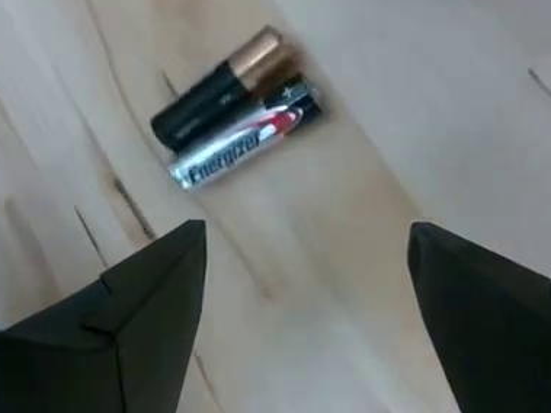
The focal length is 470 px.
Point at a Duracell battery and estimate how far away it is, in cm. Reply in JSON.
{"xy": [217, 99], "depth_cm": 13.7}
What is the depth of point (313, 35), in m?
0.140
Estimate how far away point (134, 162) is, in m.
0.161
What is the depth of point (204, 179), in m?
0.144
